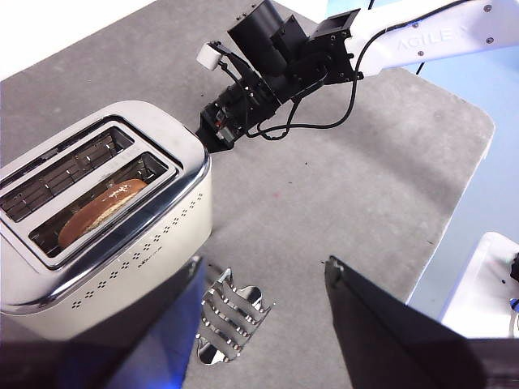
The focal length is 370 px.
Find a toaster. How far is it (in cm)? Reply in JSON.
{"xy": [60, 291], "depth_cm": 32.0}
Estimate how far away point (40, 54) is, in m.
0.712
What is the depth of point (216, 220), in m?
0.573
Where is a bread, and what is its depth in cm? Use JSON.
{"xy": [110, 200], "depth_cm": 37.2}
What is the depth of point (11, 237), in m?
0.338
